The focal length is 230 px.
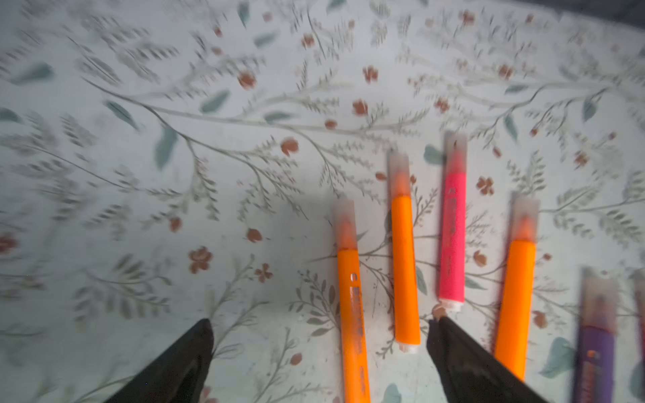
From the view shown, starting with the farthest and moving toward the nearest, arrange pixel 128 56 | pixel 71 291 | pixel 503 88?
pixel 503 88
pixel 128 56
pixel 71 291

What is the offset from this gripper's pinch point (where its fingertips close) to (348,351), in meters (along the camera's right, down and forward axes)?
(0.017, 0.038, 0.050)

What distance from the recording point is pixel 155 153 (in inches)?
7.05

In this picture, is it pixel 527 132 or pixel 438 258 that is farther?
pixel 527 132

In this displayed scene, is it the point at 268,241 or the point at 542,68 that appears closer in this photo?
the point at 268,241

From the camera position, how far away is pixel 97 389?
13.2 centimetres

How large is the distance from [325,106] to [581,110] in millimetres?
264

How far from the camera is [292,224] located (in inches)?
6.75

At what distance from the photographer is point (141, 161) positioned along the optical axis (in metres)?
0.176

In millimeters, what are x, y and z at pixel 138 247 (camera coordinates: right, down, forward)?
(-128, 30, 157)

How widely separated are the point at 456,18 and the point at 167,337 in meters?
0.387

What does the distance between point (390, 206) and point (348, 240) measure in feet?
0.144

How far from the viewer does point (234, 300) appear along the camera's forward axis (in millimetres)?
153

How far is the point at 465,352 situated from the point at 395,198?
0.109 m

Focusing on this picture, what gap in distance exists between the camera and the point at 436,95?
221 mm

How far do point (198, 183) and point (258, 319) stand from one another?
0.343ft

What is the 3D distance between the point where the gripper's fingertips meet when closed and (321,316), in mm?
65

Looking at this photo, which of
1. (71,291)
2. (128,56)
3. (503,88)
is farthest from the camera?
(503,88)

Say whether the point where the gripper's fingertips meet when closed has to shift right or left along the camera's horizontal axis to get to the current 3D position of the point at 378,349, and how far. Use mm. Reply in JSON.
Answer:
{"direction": "right", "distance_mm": 38}

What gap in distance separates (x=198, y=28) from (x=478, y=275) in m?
0.323

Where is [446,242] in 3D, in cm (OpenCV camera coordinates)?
(9.2, 2.9, 16.8)

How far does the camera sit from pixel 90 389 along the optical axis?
0.431ft

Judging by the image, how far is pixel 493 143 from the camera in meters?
0.210

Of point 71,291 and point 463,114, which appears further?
point 463,114

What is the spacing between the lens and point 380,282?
6.46 inches

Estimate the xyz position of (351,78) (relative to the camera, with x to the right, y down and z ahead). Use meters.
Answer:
(0.028, -0.111, 0.218)

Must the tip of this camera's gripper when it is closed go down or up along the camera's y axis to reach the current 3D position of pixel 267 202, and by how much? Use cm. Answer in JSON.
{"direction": "up", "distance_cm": 5.0}
